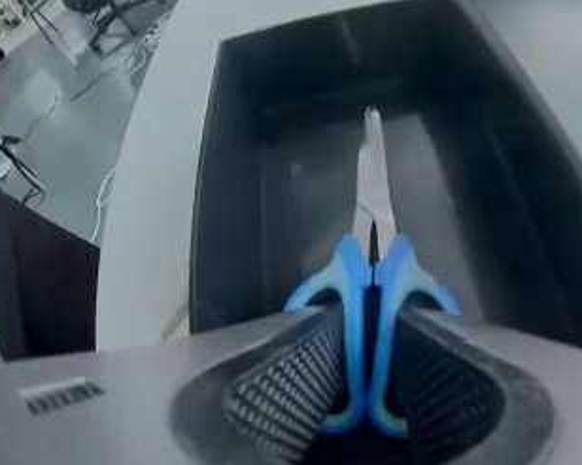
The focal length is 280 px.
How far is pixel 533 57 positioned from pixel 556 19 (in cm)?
3.8

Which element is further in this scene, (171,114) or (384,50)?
(171,114)

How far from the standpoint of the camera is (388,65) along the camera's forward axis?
14.9 centimetres

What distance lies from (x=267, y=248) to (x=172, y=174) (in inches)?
3.60

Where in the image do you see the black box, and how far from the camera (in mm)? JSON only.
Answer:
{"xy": [240, 172], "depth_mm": 153}

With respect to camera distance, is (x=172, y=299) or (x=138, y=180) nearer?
(x=172, y=299)

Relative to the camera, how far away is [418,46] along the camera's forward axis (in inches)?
5.29

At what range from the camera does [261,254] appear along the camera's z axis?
0.16m

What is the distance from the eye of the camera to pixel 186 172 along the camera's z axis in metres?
0.20

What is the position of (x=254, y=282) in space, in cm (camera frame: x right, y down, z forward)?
(-1.9, 2.5, 15.3)

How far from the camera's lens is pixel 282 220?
0.17 meters

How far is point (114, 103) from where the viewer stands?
5.033ft

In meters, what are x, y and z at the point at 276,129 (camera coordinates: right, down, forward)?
(-0.011, -0.065, 0.180)

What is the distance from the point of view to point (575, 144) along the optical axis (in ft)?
0.20

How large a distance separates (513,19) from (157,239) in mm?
231

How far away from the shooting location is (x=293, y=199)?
0.544ft

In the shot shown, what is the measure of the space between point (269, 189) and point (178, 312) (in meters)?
0.09

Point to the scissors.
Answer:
[371,248]

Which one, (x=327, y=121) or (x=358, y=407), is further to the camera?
(x=327, y=121)
